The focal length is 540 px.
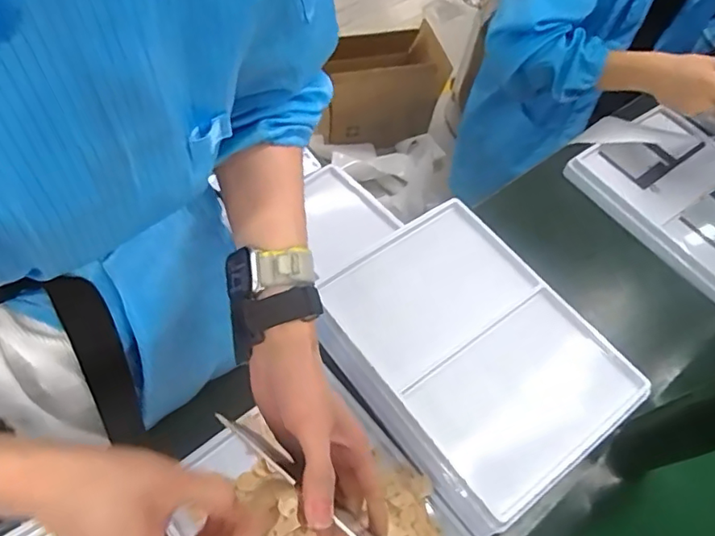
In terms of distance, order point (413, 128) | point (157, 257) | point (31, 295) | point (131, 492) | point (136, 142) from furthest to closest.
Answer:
1. point (413, 128)
2. point (157, 257)
3. point (31, 295)
4. point (131, 492)
5. point (136, 142)

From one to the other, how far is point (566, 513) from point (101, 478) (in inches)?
20.36

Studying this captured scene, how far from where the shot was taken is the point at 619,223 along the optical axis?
0.833 metres

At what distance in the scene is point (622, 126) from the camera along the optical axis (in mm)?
902

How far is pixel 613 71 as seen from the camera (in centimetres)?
92.5

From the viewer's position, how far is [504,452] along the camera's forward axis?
1.843 ft

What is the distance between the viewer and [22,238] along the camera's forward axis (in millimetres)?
245

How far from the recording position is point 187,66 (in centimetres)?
25.4

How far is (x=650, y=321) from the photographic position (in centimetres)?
80.1

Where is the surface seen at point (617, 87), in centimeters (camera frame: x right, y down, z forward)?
(43.7, -30.4, 94.1)

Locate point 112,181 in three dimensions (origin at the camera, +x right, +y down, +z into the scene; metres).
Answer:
(-0.120, -0.042, 0.264)

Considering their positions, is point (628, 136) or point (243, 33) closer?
point (243, 33)

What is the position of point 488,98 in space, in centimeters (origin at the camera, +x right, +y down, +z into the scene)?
(27.6, -35.9, 117.6)

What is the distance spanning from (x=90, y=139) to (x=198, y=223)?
0.212m

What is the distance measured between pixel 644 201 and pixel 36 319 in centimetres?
80.8

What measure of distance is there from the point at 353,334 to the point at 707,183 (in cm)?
64.0

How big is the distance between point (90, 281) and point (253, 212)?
0.125m

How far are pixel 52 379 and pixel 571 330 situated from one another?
534mm

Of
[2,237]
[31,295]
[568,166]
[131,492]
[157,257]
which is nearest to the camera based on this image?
[2,237]

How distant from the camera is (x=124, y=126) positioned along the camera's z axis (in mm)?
248

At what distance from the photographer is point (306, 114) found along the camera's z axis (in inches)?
16.48

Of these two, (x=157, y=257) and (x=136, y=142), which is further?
(x=157, y=257)

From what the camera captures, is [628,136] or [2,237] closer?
[2,237]
